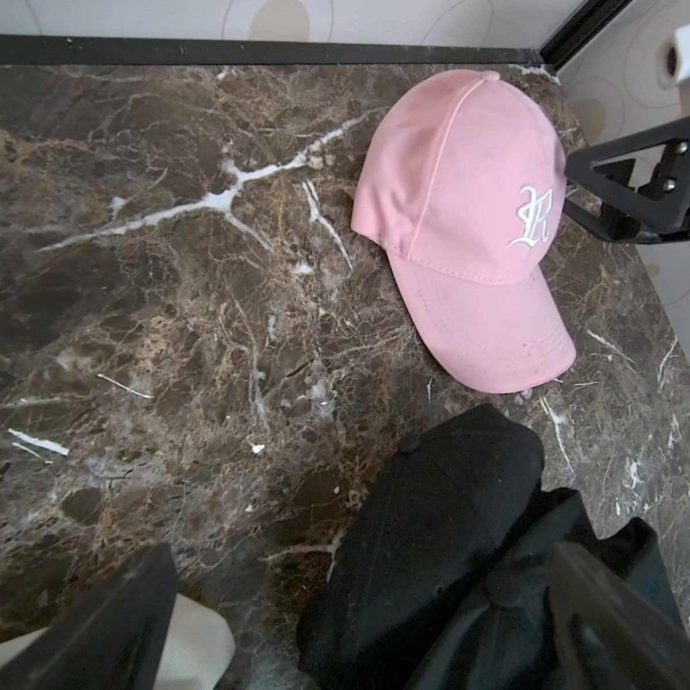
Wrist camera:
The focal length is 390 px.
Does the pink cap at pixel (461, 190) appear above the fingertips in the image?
Yes.

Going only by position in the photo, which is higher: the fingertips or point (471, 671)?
The fingertips are higher in the photo.

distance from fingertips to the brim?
0.238 meters in a straight line.

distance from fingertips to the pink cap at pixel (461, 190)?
0.223 meters in a straight line.

